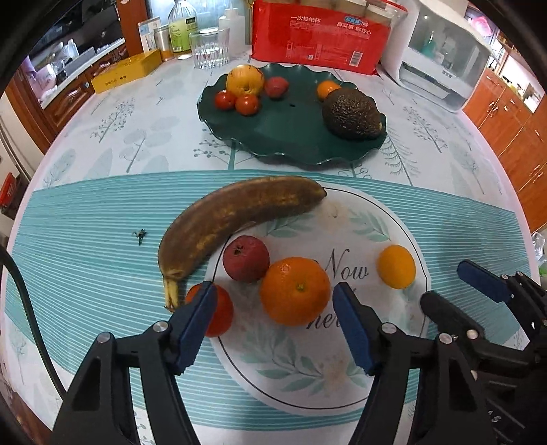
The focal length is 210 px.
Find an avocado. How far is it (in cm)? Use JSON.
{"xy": [352, 113], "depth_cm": 18.1}
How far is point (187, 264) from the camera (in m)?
0.14
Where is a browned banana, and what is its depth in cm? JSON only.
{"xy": [232, 219], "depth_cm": 14.6}
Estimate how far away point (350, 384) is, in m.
0.12
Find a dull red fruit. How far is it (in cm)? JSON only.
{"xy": [246, 258], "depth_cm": 13.5}
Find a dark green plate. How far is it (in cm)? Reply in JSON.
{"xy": [291, 137], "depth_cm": 21.5}
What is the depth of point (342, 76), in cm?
32.4
